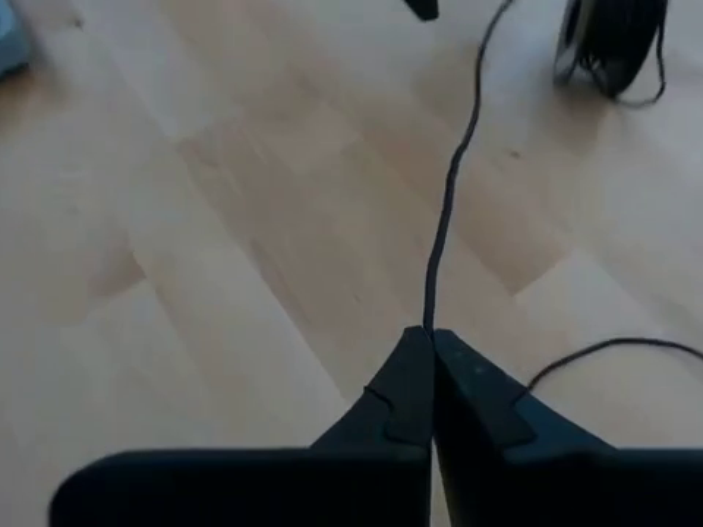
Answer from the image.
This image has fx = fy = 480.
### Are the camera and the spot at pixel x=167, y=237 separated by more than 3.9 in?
yes

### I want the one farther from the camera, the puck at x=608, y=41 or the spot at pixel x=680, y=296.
the puck at x=608, y=41

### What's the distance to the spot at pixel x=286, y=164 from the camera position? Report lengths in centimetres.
approximately 25.3 cm

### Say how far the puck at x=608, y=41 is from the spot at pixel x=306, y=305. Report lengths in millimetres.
approximately 209 mm

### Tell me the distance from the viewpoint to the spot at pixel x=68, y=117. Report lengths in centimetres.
approximately 27.8 cm

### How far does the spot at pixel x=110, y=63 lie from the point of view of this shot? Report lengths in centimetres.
approximately 29.8 cm

